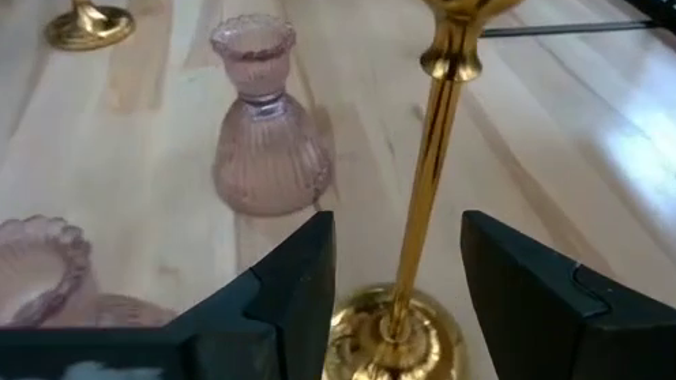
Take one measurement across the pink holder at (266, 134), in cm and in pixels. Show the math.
Real size ≈ 10.3 cm
Edges: (270, 15), (274, 215)
Size in the image = sqrt((274 - 270)^2 + (215 - 15)^2) = 200 px
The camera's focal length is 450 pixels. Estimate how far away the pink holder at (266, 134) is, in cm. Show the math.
Distance from the camera = focal length * real size / size in the image = 450 * 10.3 / 200 = 23.2 cm
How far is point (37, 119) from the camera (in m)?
0.288
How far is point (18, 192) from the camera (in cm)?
24.4
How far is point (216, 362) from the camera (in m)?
0.037
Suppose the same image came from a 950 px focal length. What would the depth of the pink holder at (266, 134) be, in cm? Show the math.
Distance from the camera = focal length * real size / size in the image = 950 * 10.3 / 200 = 48.9 cm
